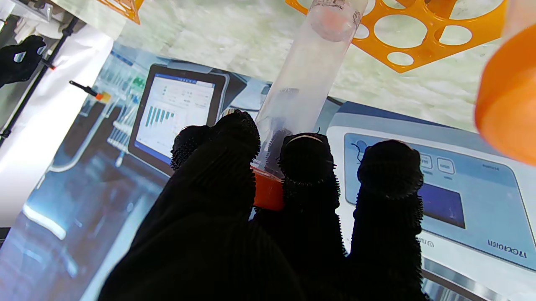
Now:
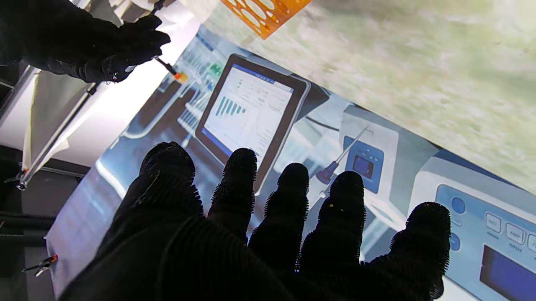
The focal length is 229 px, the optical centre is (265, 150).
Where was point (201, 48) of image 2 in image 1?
[119, 64]
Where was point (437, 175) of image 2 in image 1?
[343, 127]
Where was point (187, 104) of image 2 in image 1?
[115, 122]
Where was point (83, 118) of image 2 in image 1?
[1, 165]
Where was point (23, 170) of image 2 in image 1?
out of view
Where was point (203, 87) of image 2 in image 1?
[129, 102]
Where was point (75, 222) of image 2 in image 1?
[9, 280]
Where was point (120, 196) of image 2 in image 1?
[57, 235]
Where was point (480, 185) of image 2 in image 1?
[375, 126]
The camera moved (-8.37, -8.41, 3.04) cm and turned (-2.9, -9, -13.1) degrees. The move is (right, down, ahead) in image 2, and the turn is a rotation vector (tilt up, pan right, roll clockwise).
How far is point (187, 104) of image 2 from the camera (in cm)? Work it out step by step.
In image 1: (115, 122)
Lens distortion: small
With the camera's turn undone = (115, 122) rotated by (2.9, 9, 13.1) degrees = (171, 86)
Disparity in y = 86 - 104 = -18 px
Pixels from centre = 86 - 150 = -64 px
Depth = (focal length * move down - pixels from centre * move ahead) / disparity = (229 * (-8.41) - (-64) * 3.04) / (-18) = (-1925.89 - (-194.56)) / (-18) = -1731.33 / (-18) = 96.2 cm
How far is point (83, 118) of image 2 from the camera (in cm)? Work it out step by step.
In image 1: (1, 165)
Lens distortion: too large to triangulate
Depth ≈ 126.2 cm
